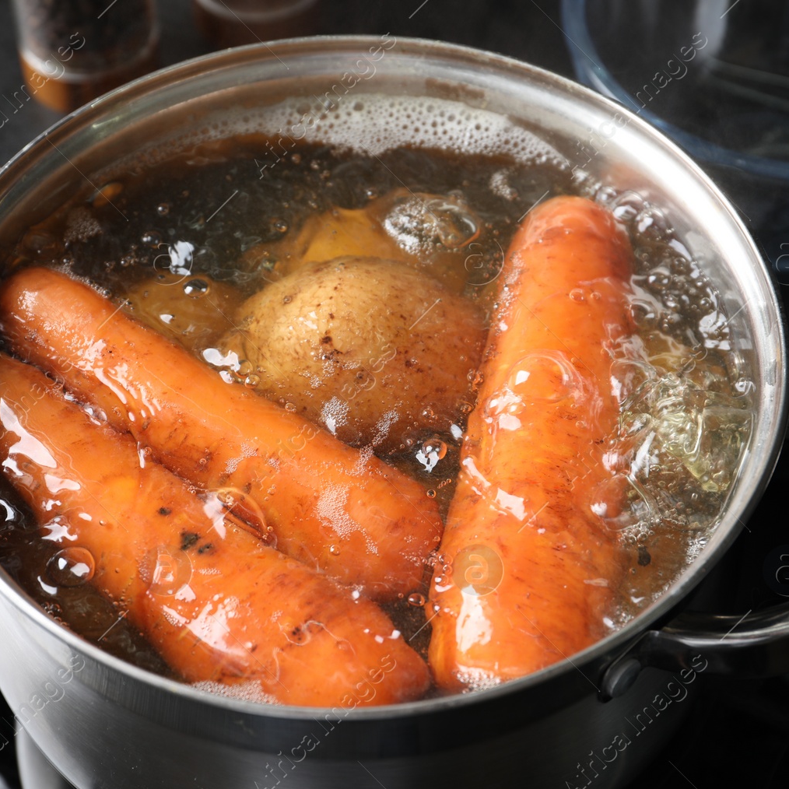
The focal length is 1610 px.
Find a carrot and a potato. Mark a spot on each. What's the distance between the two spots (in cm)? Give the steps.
Carrot: pixel (538, 458), depth ≈ 41.6 cm
Potato: pixel (362, 350), depth ≈ 42.9 cm
Offset across the image ≈ 5.3 cm
Depth offset = 42.9 − 41.6 = 1.3 cm
Straight-line distance = √(offset across the image² + depth offset²) = √(5.3² + 1.3²) = 5.5 cm
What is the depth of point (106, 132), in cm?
44.8
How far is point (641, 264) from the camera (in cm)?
45.3
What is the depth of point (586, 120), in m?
0.443
